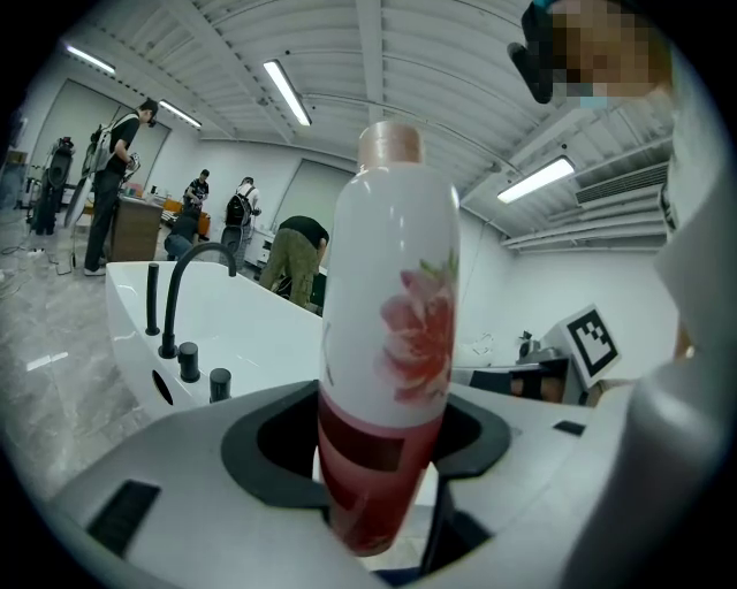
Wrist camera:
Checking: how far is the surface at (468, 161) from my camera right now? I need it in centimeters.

The camera is 198.0 centimeters from the surface at (468, 161).

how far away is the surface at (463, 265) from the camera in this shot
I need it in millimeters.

Its depth is about 3210 millimeters.

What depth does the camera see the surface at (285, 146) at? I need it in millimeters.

Estimated at 3130 millimeters.

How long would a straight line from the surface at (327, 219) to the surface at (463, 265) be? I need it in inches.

Roughly 115.4 inches.

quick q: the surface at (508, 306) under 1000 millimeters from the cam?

Nope

